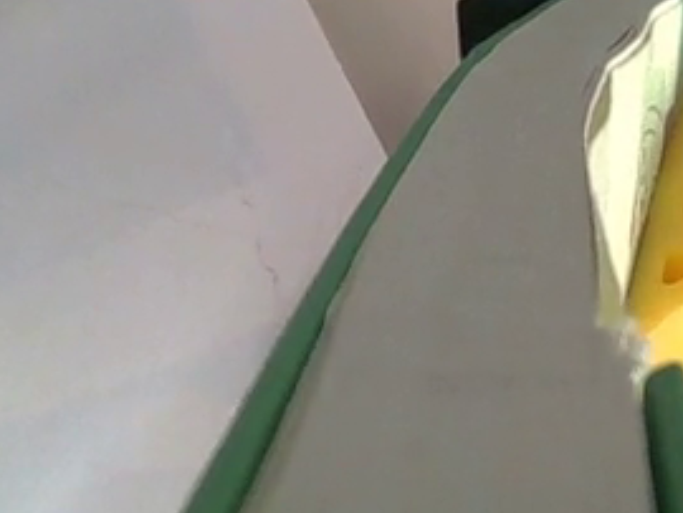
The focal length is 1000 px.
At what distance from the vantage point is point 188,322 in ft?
1.471

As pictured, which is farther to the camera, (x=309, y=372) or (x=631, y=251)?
(x=631, y=251)

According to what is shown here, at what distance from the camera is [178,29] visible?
514 mm

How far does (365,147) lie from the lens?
2.144 feet

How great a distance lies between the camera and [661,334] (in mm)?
113

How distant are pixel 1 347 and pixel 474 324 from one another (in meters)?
0.325

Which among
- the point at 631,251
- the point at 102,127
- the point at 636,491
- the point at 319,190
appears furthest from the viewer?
the point at 319,190

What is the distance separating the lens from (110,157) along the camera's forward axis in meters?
0.439

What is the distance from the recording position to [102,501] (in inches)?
14.79

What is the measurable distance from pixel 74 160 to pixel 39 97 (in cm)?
2.8

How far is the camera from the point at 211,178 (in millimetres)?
495

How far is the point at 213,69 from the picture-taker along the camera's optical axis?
529mm

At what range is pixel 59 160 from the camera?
41.2 cm

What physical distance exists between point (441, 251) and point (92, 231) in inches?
14.24

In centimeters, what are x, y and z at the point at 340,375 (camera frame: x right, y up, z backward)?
(0.0, -0.7, -5.8)

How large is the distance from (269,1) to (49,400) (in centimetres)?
31.8

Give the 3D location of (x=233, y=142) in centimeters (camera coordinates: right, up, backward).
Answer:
(-5.4, 5.9, -52.4)

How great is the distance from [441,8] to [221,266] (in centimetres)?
30.3

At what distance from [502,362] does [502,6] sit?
13.8 centimetres

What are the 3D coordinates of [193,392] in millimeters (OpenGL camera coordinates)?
(-62, -58, -435)

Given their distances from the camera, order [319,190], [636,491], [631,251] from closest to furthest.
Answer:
[636,491]
[631,251]
[319,190]

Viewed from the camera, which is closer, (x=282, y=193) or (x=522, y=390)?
(x=522, y=390)

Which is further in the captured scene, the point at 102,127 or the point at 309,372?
the point at 102,127
